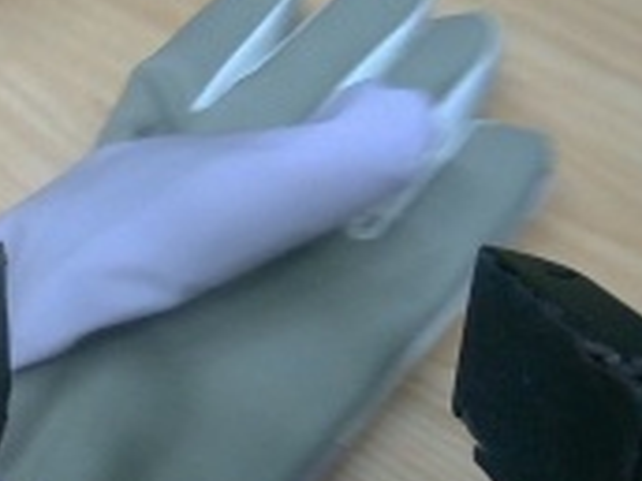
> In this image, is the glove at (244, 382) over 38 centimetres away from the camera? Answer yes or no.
No.
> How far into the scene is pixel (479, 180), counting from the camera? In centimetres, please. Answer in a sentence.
In this image, the depth of pixel (479, 180) is roughly 21.8 centimetres.
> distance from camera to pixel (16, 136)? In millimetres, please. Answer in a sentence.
The depth of pixel (16, 136) is 237 millimetres.
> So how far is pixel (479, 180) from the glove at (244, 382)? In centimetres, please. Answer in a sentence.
Measured point to point, pixel (479, 180) and the glove at (244, 382) are 8.3 centimetres apart.
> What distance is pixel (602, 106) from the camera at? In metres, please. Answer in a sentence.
In this image, the depth of pixel (602, 106) is roughly 0.268 metres.
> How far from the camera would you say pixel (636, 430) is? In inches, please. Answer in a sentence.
The range from the camera to pixel (636, 430) is 2.9 inches.
